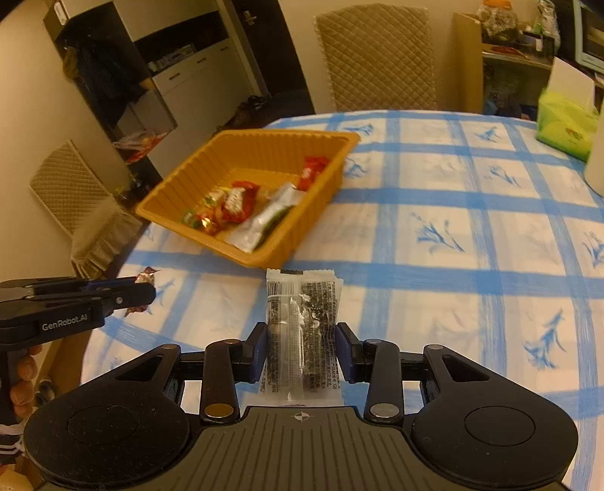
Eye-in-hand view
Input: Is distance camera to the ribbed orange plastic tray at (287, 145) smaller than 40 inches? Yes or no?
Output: Yes
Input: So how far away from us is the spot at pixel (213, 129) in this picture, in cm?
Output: 231 centimeters
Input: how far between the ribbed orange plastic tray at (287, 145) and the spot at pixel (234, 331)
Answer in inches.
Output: 10 inches
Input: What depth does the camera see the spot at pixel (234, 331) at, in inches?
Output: 11 inches
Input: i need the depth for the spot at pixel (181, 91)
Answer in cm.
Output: 186 centimeters
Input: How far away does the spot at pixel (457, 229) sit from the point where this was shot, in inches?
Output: 11 inches
